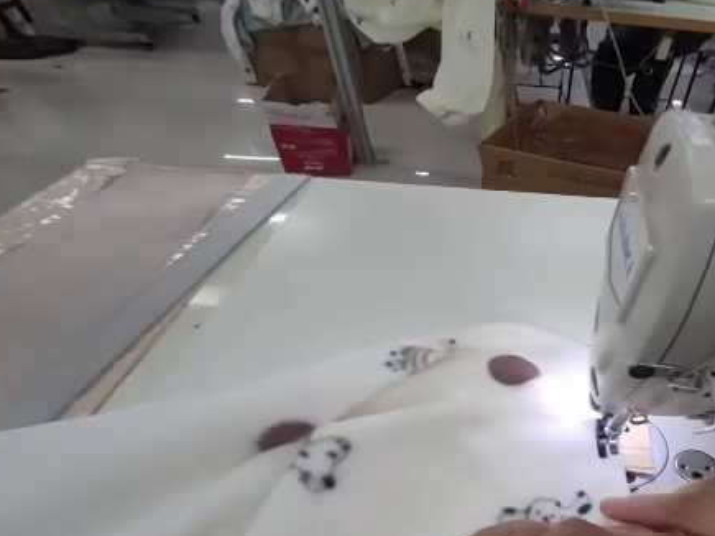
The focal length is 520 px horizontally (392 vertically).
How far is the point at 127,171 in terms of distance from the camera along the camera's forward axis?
596 millimetres

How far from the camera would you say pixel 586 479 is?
0.734 ft

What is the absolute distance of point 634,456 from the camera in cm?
23.1

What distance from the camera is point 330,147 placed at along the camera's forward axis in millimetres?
2017

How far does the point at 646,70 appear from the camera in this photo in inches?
57.06

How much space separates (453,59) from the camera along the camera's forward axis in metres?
0.903

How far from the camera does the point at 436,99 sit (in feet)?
3.071

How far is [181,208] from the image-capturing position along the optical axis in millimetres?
527

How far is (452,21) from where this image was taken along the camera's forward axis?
0.880 m
